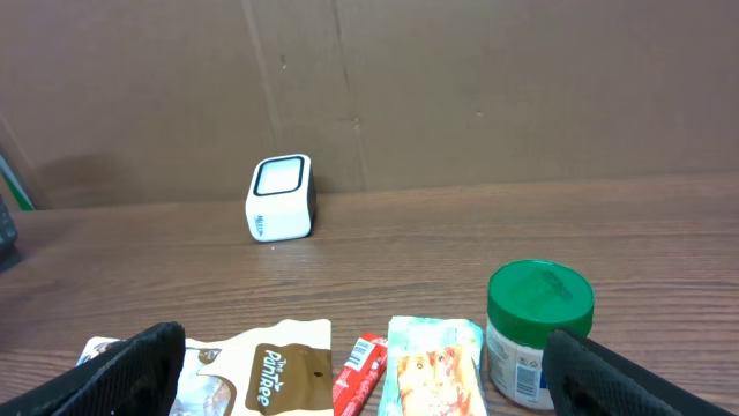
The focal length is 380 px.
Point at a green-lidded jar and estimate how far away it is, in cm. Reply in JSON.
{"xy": [539, 292], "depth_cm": 24.8}
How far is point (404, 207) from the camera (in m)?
0.582
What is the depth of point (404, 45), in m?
0.543
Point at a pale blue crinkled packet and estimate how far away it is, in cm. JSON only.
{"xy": [417, 334], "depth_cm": 30.8}
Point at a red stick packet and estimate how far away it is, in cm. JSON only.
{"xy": [355, 383], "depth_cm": 29.3}
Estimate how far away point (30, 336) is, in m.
0.424
